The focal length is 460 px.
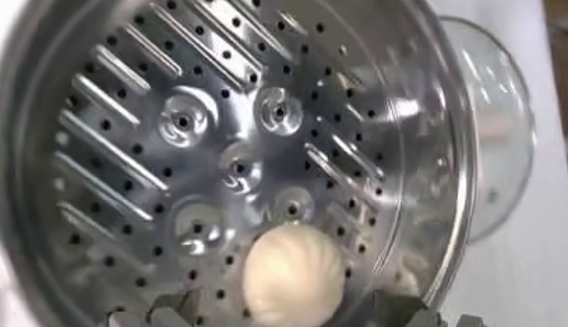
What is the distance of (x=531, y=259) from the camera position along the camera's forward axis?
2.148ft

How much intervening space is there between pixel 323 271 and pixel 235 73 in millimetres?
153

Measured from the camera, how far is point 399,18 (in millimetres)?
328

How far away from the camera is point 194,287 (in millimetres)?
310

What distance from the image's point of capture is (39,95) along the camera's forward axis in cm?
26.1

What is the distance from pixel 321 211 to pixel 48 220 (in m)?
0.192

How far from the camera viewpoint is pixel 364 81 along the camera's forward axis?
372mm

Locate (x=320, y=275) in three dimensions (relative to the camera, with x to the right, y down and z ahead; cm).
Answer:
(2.4, 7.5, 30.3)

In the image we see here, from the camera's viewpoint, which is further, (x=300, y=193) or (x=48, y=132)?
(x=300, y=193)

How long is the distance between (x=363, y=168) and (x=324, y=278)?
104mm

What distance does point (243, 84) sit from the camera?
0.334m

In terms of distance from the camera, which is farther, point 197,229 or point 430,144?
point 430,144

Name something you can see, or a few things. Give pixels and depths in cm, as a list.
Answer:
- perforated tray [219, 155]: 32.3 cm

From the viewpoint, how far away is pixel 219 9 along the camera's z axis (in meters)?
0.330

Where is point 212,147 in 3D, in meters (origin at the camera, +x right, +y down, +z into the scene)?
(-0.050, -0.011, 0.322)

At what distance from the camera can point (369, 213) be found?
14.56 inches

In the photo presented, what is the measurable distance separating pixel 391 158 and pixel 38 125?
25.7 cm

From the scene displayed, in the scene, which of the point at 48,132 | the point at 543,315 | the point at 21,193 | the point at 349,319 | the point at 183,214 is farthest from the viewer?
the point at 543,315
